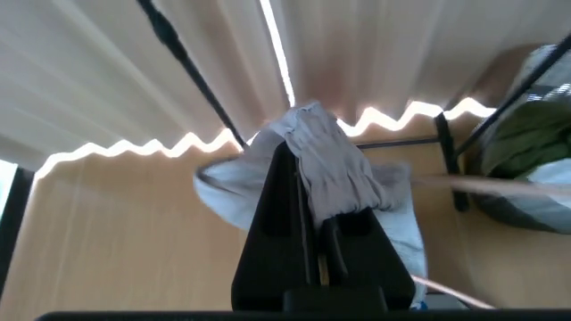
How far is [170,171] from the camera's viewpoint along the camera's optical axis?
132.2 centimetres

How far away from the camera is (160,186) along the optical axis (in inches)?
51.53

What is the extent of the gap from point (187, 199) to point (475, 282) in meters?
1.126

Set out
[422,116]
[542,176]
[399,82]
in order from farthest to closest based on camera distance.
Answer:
1. [422,116]
2. [399,82]
3. [542,176]

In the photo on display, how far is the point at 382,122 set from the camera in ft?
3.950

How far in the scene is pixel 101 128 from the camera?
3.895 ft

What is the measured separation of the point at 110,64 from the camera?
0.869 meters

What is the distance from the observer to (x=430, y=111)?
1162 millimetres

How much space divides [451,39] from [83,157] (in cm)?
161.8

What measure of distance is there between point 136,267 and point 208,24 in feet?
3.307

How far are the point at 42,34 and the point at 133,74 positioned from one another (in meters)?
0.235

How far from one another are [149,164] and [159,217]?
0.847ft

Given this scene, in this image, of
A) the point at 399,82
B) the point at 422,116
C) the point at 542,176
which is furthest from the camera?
the point at 422,116

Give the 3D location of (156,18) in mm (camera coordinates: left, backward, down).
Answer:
(200, -463, -221)

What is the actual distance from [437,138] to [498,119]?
1.108 feet

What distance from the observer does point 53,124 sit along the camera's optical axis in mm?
1145

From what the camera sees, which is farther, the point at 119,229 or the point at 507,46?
the point at 119,229

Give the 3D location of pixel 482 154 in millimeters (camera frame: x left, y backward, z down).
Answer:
(-649, -934, -7)

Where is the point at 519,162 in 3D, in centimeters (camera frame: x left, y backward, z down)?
(-54.9, -66.5, 1.4)

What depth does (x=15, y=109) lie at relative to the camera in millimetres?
1034

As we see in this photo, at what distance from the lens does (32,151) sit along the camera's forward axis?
1.340m

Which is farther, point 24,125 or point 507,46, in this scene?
point 24,125
